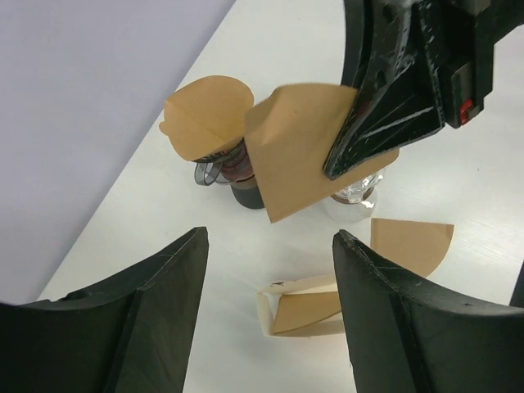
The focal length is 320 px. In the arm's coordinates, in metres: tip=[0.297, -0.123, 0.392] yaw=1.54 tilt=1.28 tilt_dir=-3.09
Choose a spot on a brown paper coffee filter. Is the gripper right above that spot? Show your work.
Brown paper coffee filter: pixel (202, 124)
Going straight down, the gripper lands at: (336, 302)
Error right in the picture ≈ -0.120 m
Error up in the picture ≈ 0.181 m
Picture right, in the arm's axes = (cos(yaw), sin(yaw)) = (cos(1.54), sin(1.54)) = (0.031, 1.000)
Picture up, in the arm's axes = (-sin(yaw), cos(yaw)) = (-1.000, 0.031)
Move = error right * picture right + error up * picture up = -0.120 * (0.031, 1.000) + 0.181 * (-1.000, 0.031) = (-0.185, -0.114) m
Goal = tip + move = (0.297, -0.123) + (-0.185, -0.114) = (0.112, -0.237) m
Distance to move = sqrt((-0.185)^2 + (-0.114)^2) = 0.217 m
Lined up (within 0.02 m)? 0.217 >= 0.02, so no
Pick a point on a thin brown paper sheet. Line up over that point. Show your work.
Thin brown paper sheet: pixel (308, 311)
Going straight down, the gripper lands at: (336, 302)
Error right in the picture ≈ -0.033 m
Error up in the picture ≈ -0.016 m
Picture right, in the arm's axes = (cos(yaw), sin(yaw)) = (cos(1.54), sin(1.54)) = (0.031, 1.000)
Picture up, in the arm's axes = (-sin(yaw), cos(yaw)) = (-1.000, 0.031)
Move = error right * picture right + error up * picture up = -0.033 * (0.031, 1.000) + (-0.016) * (-1.000, 0.031) = (0.015, -0.033) m
Goal = tip + move = (0.297, -0.123) + (0.015, -0.033) = (0.312, -0.156) m
Distance to move = sqrt(0.015^2 + (-0.033)^2) = 0.036 m
Already lined up (within 0.02 m)? 0.036 >= 0.02, so no
